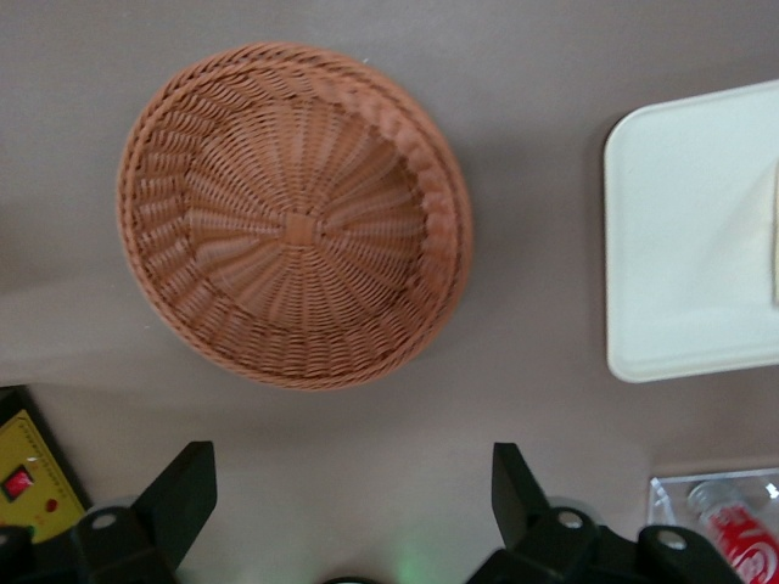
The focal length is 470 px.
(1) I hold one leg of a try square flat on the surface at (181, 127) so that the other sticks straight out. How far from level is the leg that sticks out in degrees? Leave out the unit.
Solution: 32
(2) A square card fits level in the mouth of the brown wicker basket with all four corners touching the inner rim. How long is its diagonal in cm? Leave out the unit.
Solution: 27.5
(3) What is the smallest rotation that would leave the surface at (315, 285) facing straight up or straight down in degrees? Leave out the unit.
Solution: 1
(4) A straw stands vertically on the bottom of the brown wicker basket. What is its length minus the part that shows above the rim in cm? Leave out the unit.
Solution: 4.6
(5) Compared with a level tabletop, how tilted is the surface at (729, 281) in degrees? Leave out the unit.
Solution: 0
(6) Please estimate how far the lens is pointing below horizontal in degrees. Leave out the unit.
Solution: 66
